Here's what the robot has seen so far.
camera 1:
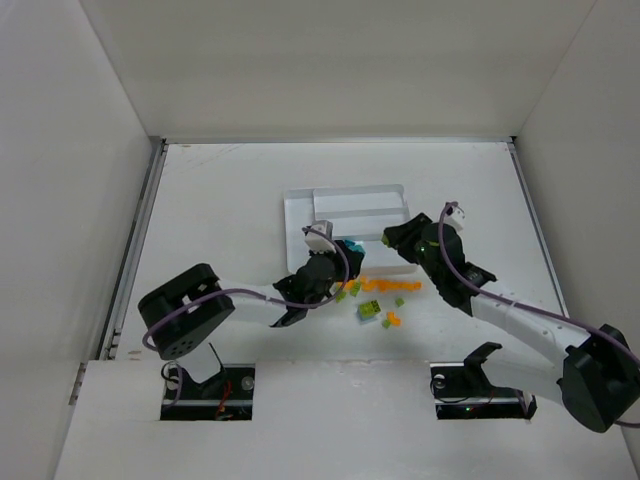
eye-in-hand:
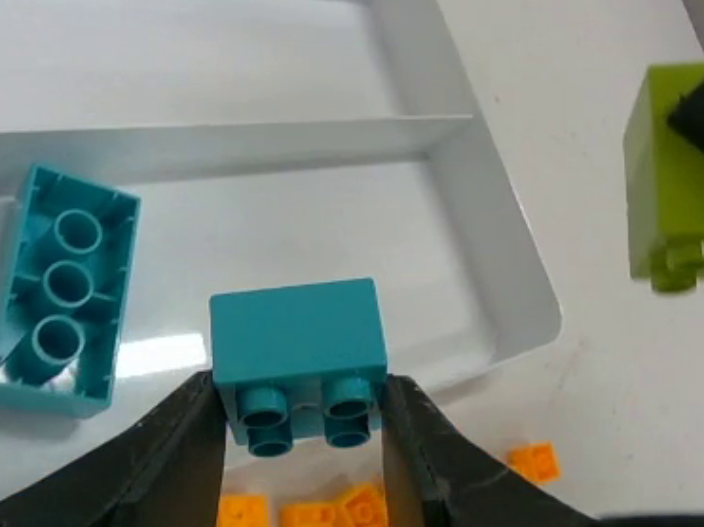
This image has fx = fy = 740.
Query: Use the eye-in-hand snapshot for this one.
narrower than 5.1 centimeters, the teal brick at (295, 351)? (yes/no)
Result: Yes
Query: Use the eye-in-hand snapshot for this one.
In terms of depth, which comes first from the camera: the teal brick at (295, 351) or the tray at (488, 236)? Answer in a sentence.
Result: That would be the teal brick.
